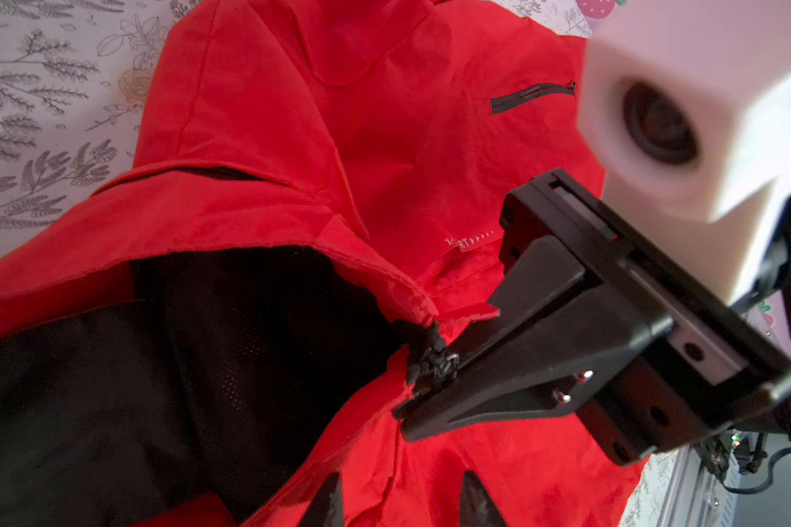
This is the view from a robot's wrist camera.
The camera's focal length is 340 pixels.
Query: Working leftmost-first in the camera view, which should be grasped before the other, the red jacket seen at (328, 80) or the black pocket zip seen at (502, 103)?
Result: The red jacket.
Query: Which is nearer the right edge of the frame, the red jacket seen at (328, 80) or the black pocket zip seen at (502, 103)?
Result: The black pocket zip.
